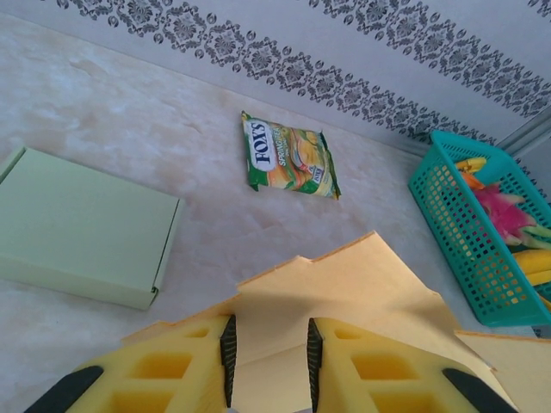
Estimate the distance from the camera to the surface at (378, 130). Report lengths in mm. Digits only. 666
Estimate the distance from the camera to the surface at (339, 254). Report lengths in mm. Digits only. 83
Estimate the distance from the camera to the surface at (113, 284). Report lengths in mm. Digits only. 269
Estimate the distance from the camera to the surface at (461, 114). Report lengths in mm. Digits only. 657
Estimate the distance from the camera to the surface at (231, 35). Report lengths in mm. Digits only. 484
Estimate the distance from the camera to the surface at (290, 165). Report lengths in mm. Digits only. 475
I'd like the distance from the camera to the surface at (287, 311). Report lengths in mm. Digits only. 95
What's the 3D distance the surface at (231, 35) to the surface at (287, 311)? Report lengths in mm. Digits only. 483
